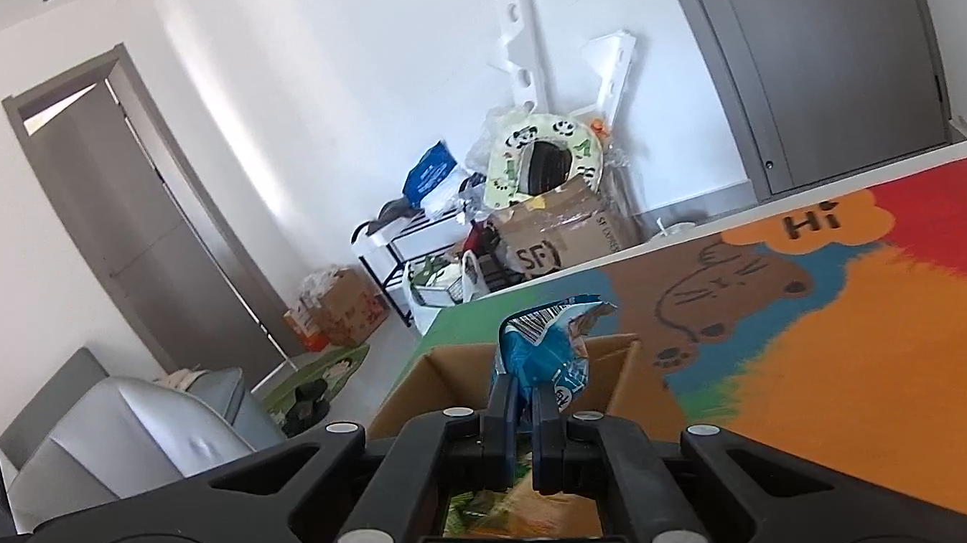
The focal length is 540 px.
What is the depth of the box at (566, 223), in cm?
188.5
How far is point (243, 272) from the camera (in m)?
2.582
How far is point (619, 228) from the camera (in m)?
1.849
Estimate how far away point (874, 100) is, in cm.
155.2
